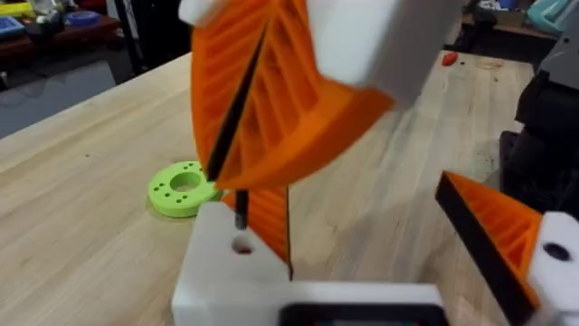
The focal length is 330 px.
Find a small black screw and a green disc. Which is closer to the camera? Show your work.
Small black screw: pixel (555, 249), depth ≈ 13.6 cm
Green disc: pixel (182, 189), depth ≈ 42.5 cm
Comparison: 13.6 < 42.5
Closer to the camera: small black screw
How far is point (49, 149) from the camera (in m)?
0.497
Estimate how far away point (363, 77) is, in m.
0.085
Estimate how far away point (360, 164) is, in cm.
47.7
